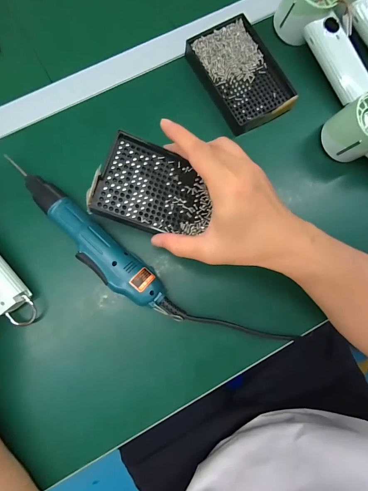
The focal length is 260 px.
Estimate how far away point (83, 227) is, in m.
0.284
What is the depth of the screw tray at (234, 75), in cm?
34.2
